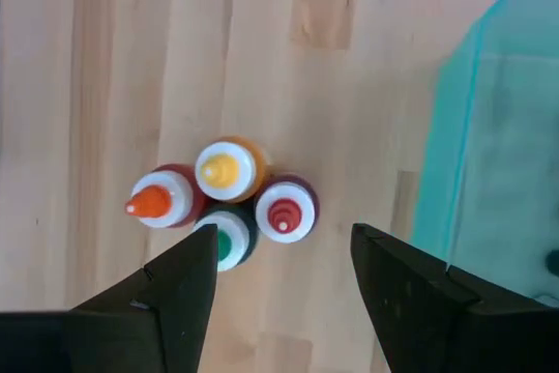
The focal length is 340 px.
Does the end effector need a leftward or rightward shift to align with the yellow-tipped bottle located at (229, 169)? Left
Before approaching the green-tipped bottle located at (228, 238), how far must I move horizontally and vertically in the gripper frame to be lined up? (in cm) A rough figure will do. Left 3 cm, down 2 cm
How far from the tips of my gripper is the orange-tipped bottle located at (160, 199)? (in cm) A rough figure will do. About 7 cm
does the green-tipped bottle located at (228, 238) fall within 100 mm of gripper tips Yes
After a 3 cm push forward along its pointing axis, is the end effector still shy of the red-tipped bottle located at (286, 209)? Yes
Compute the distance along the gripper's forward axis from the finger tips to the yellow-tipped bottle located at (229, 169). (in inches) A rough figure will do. About 2 in
